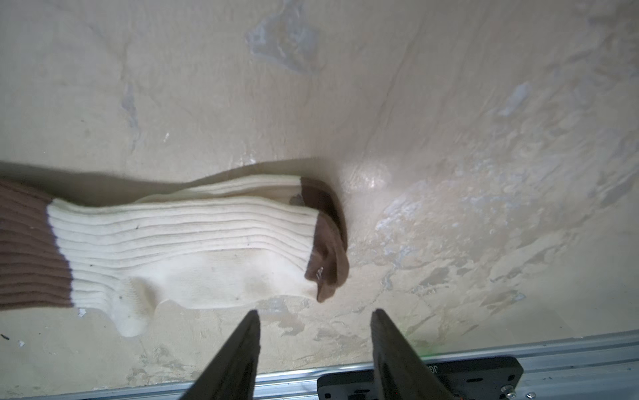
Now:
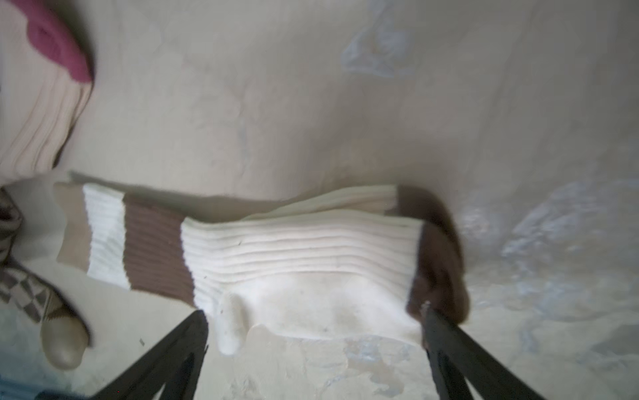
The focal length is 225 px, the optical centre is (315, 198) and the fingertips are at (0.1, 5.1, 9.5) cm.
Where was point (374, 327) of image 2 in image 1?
[280, 289]
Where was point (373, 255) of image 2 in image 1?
[279, 235]
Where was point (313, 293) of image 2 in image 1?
[224, 269]
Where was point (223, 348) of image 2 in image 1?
[127, 331]
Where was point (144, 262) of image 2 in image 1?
out of view
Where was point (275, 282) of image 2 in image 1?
[183, 261]
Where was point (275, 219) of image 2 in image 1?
[179, 203]
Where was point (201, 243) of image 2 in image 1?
[82, 229]
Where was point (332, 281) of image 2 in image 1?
[243, 256]
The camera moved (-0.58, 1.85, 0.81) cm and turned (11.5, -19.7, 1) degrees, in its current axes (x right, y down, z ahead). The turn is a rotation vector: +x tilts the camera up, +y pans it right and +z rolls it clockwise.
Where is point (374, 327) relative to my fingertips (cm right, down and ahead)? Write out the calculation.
Match in image 1: (280, 289)
Lens distortion: small
Corrected for the turn = (280, 289) rotated by (-11.5, 19.7, -1) degrees = (361, 348)
Shift in y = 348 - 327 = 21 px
Pixels from centre = 348 - 198 = 150 px
Depth = (focal length * move down - pixels from centre * move ahead) / shift = (225 * 1.85 - 150 * 0.81) / 21 = (416.25 - 121.5) / 21 = 294.75 / 21 = 14.0 cm
Right of the camera ≈ 3.7 cm
Down from the camera ≈ 7.5 cm
Offset = (right, down, depth) - fingertips = (3.7, 7.5, 14.0) - (0.1, 5.1, 9.5) = (3.6, 2.4, 4.5) cm
Between the fingers? no
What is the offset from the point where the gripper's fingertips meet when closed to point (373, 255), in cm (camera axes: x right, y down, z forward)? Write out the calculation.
Match in image 1: (279, 235)
Lens distortion: small
Corrected for the turn = (279, 235) rotated by (-11.5, 19.7, -1) degrees = (359, 284)
Shift in y = 284 - 255 = 29 px
Pixels from centre = 284 - 198 = 86 px
Depth = (focal length * move down - pixels from centre * move ahead) / shift = (225 * 1.85 - 86 * 0.81) / 29 = (416.25 - 69.66) / 29 = 346.59 / 29 = 12.0 cm
Right of the camera ≈ 3.1 cm
Down from the camera ≈ 2.8 cm
Offset = (right, down, depth) - fingertips = (3.1, 2.8, 12.0) - (0.1, 5.1, 9.5) = (3.0, -2.3, 2.5) cm
Between the fingers? no
